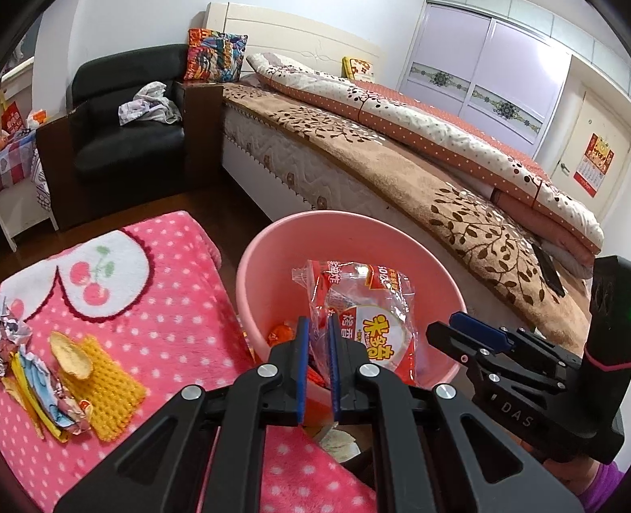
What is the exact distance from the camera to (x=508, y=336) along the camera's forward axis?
0.145m

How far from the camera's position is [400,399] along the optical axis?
0.061m

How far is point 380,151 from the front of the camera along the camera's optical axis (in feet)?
1.925

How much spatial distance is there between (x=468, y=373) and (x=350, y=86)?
99.4 centimetres

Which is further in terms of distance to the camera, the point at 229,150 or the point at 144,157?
the point at 229,150

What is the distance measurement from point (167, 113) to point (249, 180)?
0.562 meters

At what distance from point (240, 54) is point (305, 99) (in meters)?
0.753

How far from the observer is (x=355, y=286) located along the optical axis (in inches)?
5.33

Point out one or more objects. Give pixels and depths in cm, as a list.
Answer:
- pink bucket (261, 272): 23.1 cm
- blanket-covered bench (169, 316): 17.9 cm
- bed (358, 182): 55.2 cm

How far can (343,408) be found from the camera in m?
0.064

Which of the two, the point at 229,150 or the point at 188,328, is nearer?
the point at 188,328

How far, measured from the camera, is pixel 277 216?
2.909ft

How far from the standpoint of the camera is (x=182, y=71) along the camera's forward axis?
972 millimetres

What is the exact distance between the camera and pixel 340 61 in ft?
5.408

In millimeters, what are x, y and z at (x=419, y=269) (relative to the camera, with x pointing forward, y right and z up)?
(281, 126, -15)

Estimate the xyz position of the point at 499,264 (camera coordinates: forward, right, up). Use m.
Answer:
(0.361, 0.334, -0.014)

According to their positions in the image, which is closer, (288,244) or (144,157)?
(288,244)

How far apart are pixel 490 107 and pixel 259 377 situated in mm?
2855
